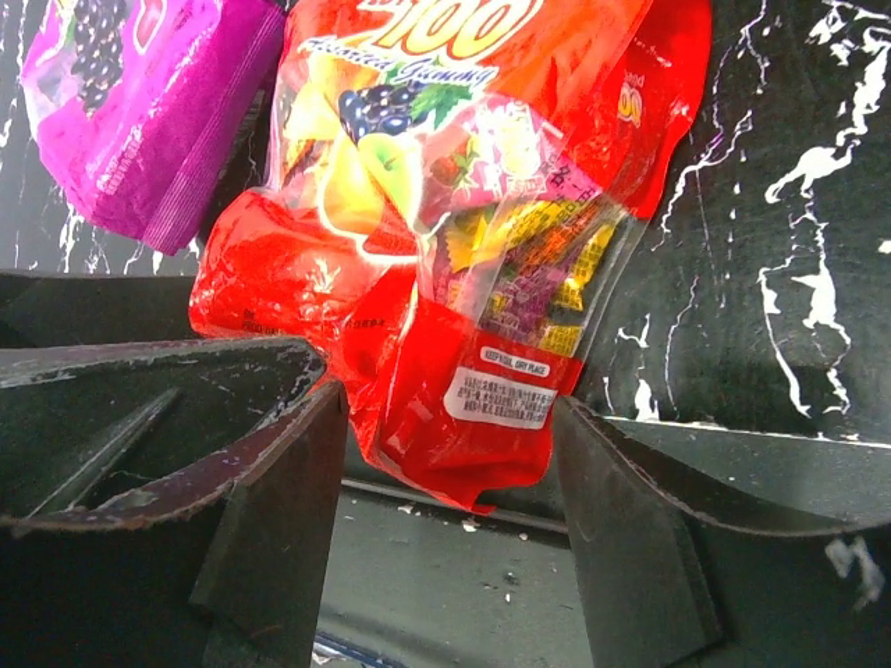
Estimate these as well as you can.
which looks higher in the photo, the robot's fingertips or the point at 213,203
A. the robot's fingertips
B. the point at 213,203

B

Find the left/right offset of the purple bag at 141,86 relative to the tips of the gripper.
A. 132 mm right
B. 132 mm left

B

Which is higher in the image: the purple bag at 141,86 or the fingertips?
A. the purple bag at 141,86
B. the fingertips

A

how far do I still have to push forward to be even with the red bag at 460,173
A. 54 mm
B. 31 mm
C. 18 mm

B

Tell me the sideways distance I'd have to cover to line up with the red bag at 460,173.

4 mm right

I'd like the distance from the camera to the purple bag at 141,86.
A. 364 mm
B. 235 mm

B

